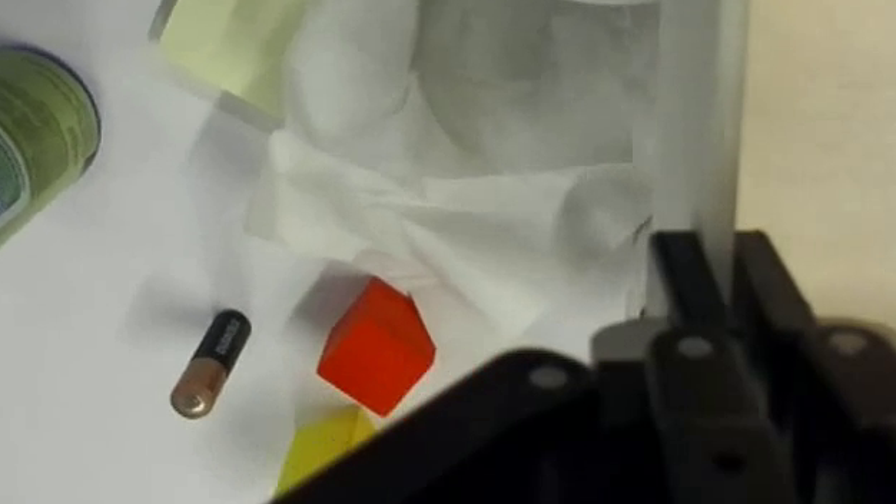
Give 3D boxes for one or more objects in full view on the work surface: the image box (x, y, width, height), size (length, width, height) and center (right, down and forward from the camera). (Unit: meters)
1. battery: [170, 309, 82, 111], [0.014, 0.012, 0.050], [-0.076, 0.033, 0.357] m

